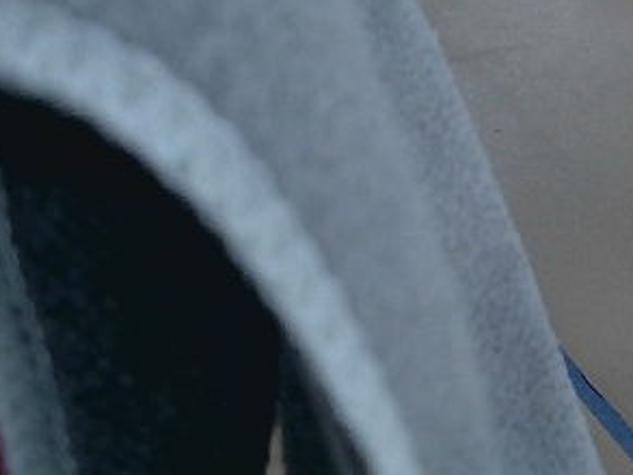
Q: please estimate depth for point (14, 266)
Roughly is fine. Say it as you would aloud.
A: nine centimetres
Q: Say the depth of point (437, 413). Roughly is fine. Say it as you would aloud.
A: ten centimetres
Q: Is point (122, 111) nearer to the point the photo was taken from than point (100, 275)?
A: yes
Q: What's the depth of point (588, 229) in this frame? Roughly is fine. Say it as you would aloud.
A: fifty-three centimetres
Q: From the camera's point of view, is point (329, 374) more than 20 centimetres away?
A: no
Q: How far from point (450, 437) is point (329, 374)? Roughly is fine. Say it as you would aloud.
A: two centimetres
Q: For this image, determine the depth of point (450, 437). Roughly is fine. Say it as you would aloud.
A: ten centimetres
